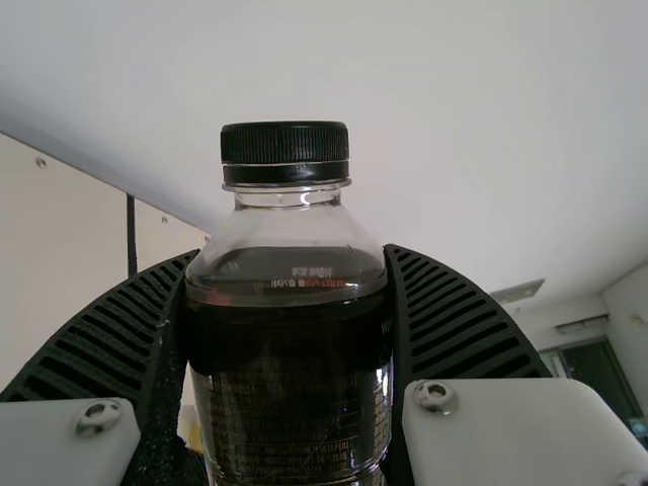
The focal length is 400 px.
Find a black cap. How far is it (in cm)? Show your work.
Location: (261, 152)
Edges: (284, 122), (284, 182)
Size in the image = 182 − 122 = 60 px
Actual size ≈ 1.5 cm
Depth = focal length × actual size ÷ size in the image = 400 × 1.5 ÷ 60 = 10.0 cm
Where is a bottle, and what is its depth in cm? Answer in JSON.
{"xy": [287, 323], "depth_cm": 9.1}
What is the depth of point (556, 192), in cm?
90.4
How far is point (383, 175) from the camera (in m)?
0.754
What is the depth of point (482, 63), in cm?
55.6
